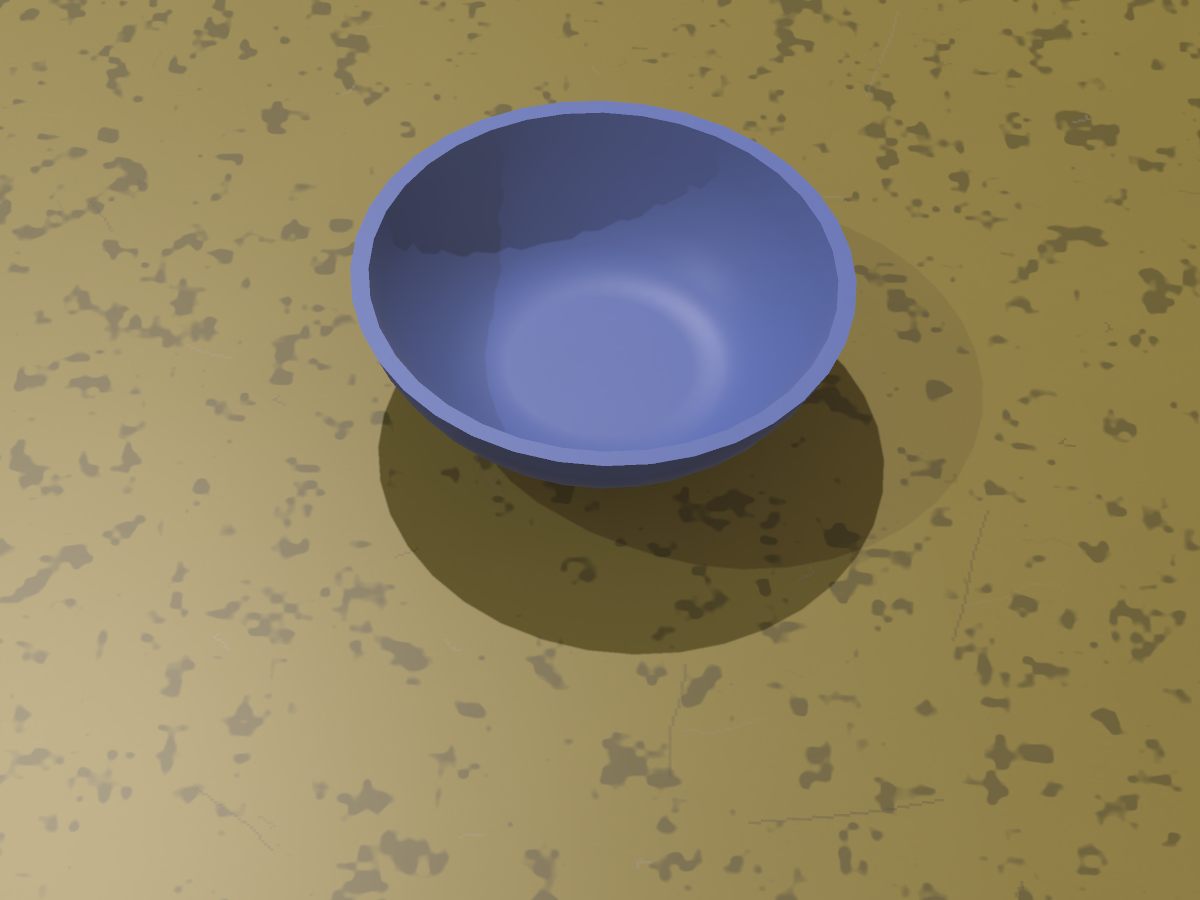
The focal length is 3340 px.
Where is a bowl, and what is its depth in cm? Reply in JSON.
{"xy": [602, 291], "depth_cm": 57.7}
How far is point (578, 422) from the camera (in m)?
0.557
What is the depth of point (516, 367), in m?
0.565
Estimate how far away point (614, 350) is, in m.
0.568
